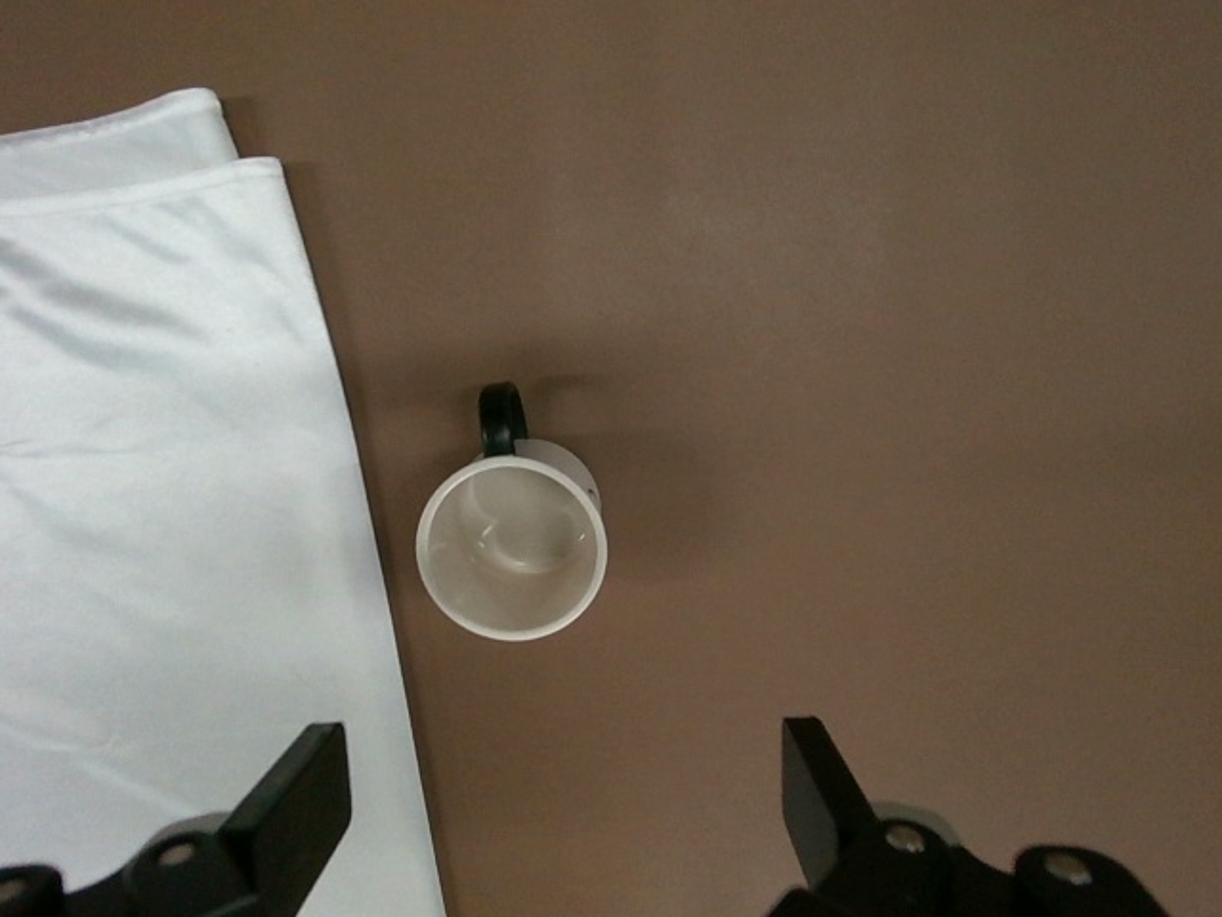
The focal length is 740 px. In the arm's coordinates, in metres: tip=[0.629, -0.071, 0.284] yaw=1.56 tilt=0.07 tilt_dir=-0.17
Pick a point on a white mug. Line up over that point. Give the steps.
White mug: pixel (510, 535)
Where the gripper would land: (594, 505)
Offset right in the picture ≈ -0.055 m
Offset up in the picture ≈ -0.040 m
Picture right, in the arm's axes = (cos(yaw), sin(yaw)) = (cos(1.56), sin(1.56)) = (0.011, 1.000)
Picture up, in the arm's axes = (-sin(yaw), cos(yaw)) = (-1.000, 0.011)
Move = offset right × picture right + offset up × picture up = -0.055 × (0.011, 1.000) + (-0.040) × (-1.000, 0.011) = (0.039, -0.055) m
New position = tip + move = (0.629, -0.071) + (0.039, -0.055) = (0.668, -0.126) m
Distance to move = √(0.039² + (-0.055)²) = 0.067 m
Lined up before the move (within 0.02 m)? 0.067 ≥ 0.02, so no
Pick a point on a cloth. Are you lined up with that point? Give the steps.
Cloth: pixel (197, 612)
Where the gripper would land: (594, 505)
Offset right in the picture ≈ -0.253 m
Offset up in the picture ≈ -0.087 m
Picture right, in the arm's axes = (cos(yaw), sin(yaw)) = (cos(1.56), sin(1.56)) = (0.011, 1.000)
Picture up, in the arm's axes = (-sin(yaw), cos(yaw)) = (-1.000, 0.011)
Move = offset right × picture right + offset up × picture up = -0.253 × (0.011, 1.000) + (-0.087) × (-1.000, 0.011) = (0.084, -0.254) m
New position = tip + move = (0.629, -0.071) + (0.084, -0.254) = (0.713, -0.325) m
Distance to move = √(0.084² + (-0.254)²) = 0.268 m
Lined up (within 0.02 m)? 0.268 ≥ 0.02, so no
